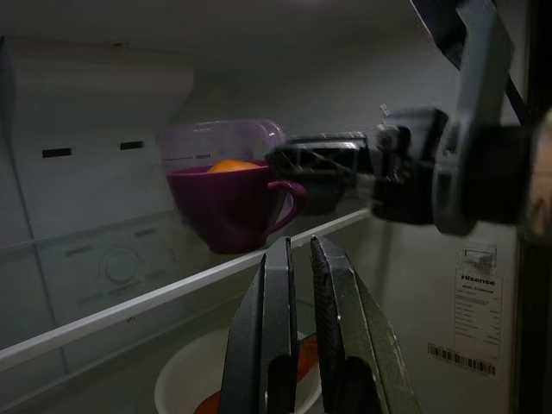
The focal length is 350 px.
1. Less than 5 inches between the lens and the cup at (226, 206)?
no
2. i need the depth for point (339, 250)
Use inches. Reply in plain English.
That's 3.7 inches.
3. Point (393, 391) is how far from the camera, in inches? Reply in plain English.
2.5 inches from the camera.
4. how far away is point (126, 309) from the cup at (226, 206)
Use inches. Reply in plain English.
My estimate is 3.7 inches.
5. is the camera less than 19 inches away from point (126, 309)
yes
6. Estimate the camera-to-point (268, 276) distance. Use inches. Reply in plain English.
Looks like 3.4 inches.
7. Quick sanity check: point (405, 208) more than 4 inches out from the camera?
yes
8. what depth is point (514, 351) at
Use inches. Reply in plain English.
It's 13.5 inches away.
